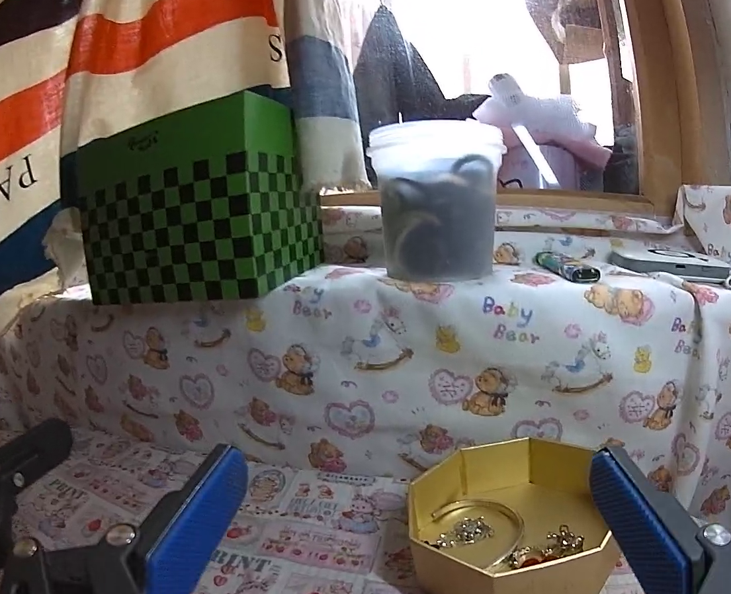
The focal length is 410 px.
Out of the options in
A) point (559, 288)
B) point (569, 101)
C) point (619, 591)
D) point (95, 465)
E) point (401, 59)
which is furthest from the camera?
point (401, 59)

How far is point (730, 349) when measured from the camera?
192mm

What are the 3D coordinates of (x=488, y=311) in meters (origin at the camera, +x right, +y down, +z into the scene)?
(0.073, 0.008, 0.233)

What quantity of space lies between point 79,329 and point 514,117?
19.71 inches

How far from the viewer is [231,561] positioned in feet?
0.65

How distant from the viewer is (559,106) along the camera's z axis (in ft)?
1.21

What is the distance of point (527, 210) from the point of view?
1.075 feet

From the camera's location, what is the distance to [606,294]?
0.22m

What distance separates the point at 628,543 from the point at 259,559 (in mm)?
208

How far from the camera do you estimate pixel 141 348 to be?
309 millimetres

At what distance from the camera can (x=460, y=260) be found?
0.26m

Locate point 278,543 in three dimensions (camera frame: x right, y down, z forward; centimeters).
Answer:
(-5.8, 14.9, 21.3)

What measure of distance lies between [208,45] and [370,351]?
33.2 cm

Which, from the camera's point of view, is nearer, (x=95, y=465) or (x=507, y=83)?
(x=95, y=465)

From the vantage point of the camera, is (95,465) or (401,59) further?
(401,59)

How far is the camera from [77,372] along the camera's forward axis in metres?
0.34

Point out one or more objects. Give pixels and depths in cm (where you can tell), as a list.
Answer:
- wood-framed window (655,83)
- thin gold bangle (493,513)
- striped curtain (92,30)
- translucent plastic tub (434,202): 24.8 cm
- green checkered box (198,215): 24.5 cm
- octagonal jewelry box (509,553): 17.6 cm

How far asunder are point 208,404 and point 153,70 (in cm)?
34.1
